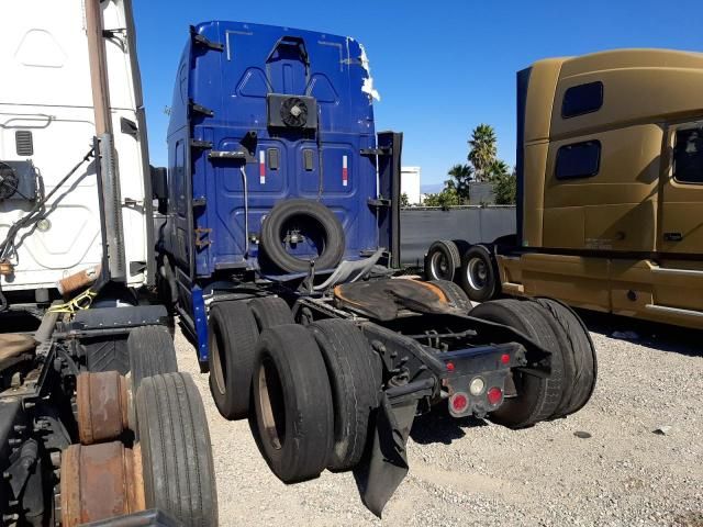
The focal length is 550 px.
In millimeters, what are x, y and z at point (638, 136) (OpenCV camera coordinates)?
(3664, -1618, 7035)

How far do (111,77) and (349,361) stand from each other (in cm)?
267

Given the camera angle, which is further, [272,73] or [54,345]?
[272,73]

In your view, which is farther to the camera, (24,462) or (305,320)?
(305,320)

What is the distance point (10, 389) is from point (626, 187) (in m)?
7.07

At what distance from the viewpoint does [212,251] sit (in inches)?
236

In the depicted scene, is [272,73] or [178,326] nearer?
[272,73]

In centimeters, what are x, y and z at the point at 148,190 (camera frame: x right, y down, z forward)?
(-149, -54, 405)

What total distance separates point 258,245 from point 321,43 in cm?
240

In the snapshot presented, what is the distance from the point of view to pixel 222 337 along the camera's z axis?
197 inches

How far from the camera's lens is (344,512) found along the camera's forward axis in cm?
337

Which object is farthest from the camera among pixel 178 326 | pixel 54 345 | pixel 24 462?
pixel 178 326

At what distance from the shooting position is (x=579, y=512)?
3.37m

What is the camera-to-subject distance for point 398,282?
545cm

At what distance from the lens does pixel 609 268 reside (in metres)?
7.44

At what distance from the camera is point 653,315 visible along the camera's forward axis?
6.94 meters

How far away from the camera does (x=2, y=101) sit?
3803 millimetres

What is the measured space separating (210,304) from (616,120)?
5.71 meters

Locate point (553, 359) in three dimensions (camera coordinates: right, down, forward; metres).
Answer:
(1.47, 0.70, 4.01)

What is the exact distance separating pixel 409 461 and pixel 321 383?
1.05 metres

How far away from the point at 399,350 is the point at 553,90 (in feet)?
20.0

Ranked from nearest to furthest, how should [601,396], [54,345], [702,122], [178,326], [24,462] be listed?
1. [24,462]
2. [54,345]
3. [601,396]
4. [702,122]
5. [178,326]

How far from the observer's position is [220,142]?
589 cm
